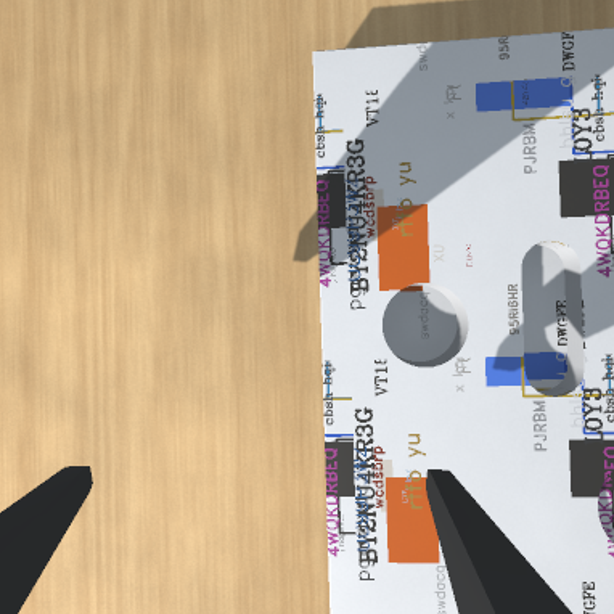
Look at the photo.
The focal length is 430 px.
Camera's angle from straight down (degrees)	7
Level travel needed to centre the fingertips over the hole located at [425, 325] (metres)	0.06
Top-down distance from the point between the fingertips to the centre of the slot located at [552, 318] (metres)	0.09
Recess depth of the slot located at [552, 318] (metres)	0.01
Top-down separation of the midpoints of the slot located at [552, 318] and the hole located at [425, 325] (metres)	0.04
